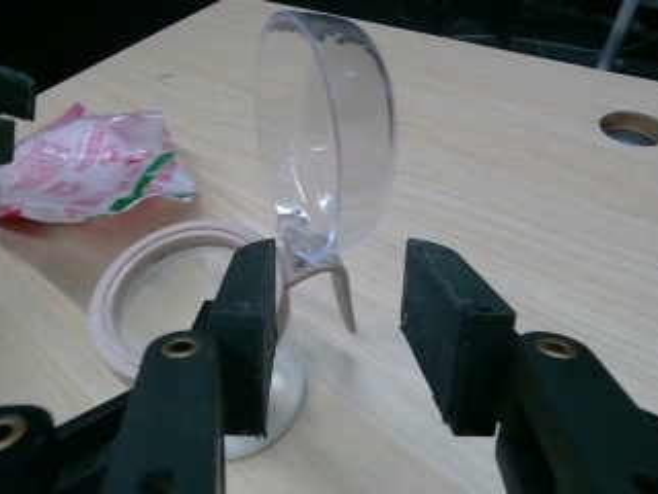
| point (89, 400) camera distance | 10in |
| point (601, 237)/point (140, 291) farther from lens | Point (601, 237) |
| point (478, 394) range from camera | 3in |
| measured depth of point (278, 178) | 7in |
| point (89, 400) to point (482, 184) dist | 12in |
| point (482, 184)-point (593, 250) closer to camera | Point (593, 250) |
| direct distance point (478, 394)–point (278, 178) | 5in |
